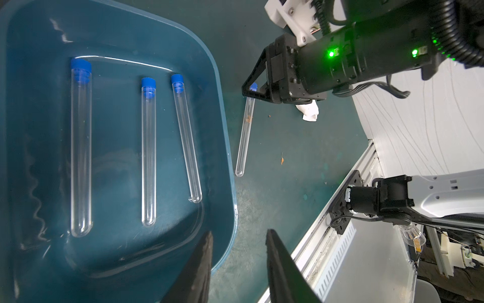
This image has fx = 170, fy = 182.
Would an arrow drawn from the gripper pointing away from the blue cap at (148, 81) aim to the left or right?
right
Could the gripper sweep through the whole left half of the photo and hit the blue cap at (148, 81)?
yes
